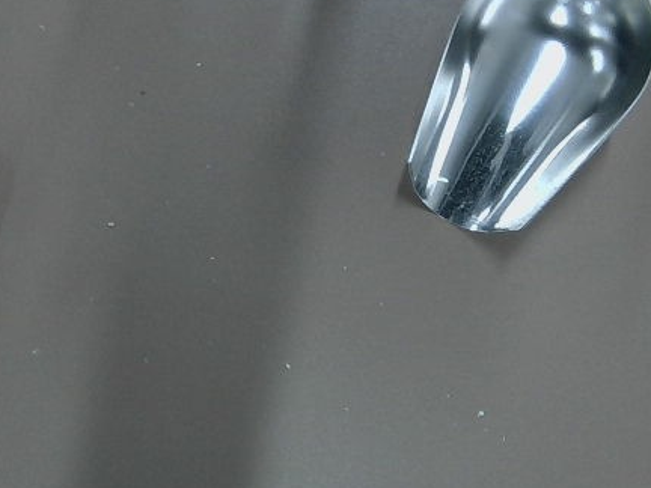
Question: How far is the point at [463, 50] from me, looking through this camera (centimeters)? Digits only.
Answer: 33.9

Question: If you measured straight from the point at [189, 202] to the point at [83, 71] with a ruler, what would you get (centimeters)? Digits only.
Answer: 9.0

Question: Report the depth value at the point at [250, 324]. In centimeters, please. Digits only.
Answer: 36.6

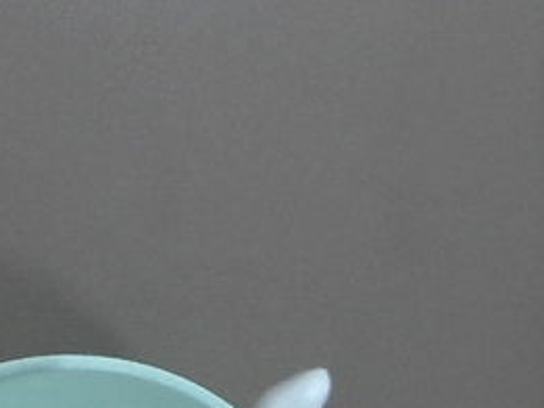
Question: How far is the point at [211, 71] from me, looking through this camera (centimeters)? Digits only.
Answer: 28.6

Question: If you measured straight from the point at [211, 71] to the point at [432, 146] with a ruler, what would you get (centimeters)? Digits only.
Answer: 7.8

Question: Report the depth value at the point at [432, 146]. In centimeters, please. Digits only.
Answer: 31.8

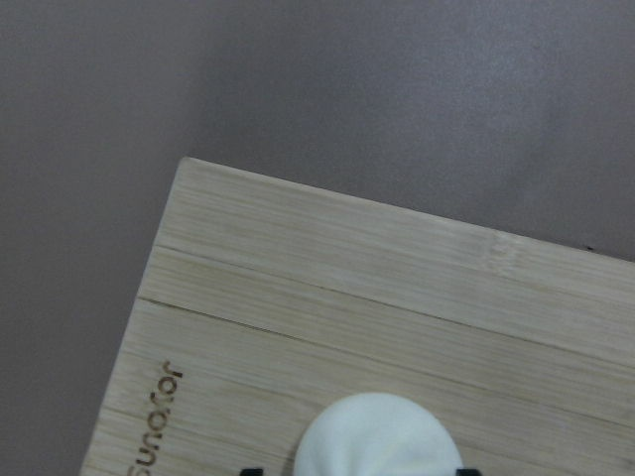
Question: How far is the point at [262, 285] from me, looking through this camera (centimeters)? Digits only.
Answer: 19.1

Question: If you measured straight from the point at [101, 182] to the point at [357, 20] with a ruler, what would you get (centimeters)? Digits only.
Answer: 14.8

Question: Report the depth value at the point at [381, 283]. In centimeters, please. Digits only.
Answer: 19.0

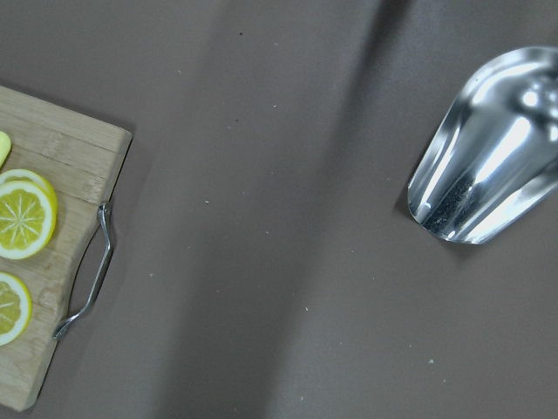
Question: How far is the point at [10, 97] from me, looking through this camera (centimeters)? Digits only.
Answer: 33.4

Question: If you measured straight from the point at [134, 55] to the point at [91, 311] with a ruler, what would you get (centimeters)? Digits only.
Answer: 21.8

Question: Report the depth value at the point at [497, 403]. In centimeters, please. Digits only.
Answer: 30.5

